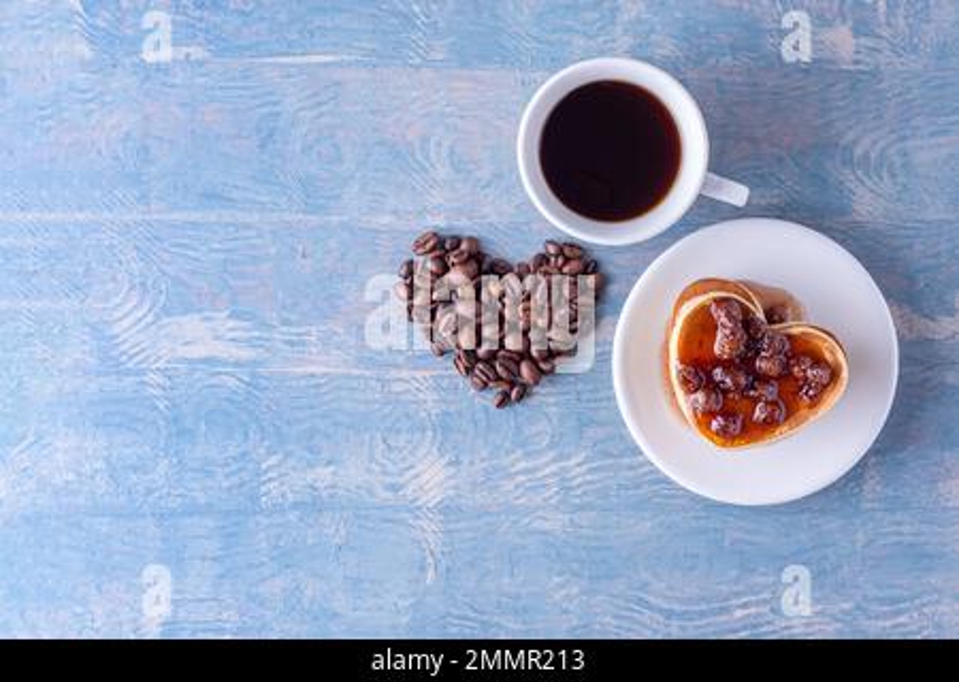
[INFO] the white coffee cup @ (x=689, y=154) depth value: 0.854 m
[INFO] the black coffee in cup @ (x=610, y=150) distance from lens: 0.858 m
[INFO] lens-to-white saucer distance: 0.861 m
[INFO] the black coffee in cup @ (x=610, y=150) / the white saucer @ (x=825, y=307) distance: 0.141 m
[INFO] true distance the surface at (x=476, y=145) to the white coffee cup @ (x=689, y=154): 0.119 m
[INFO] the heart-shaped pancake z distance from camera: 0.820 m
